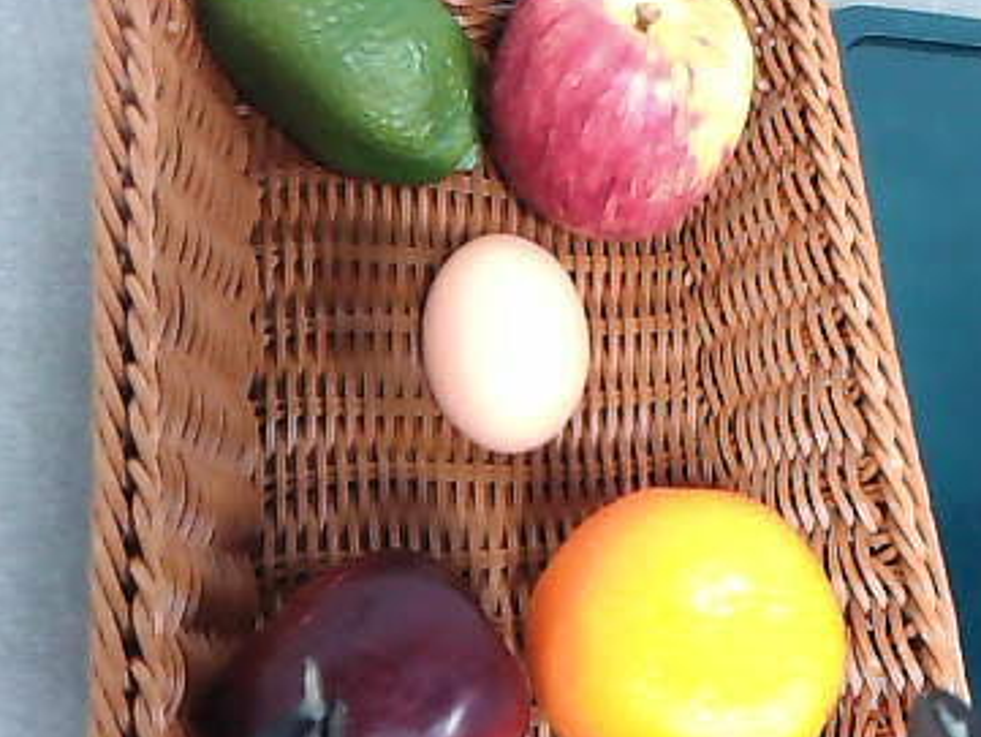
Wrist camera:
With the gripper opened to 10 centimeters, will the egg fit between the fingers? True or false? true
